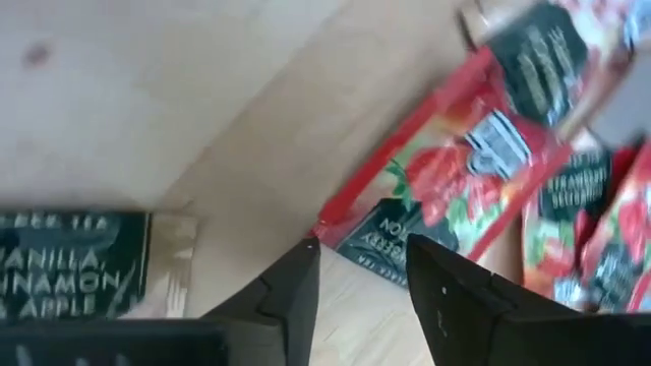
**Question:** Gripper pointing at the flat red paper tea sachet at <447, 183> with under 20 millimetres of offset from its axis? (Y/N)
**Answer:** N

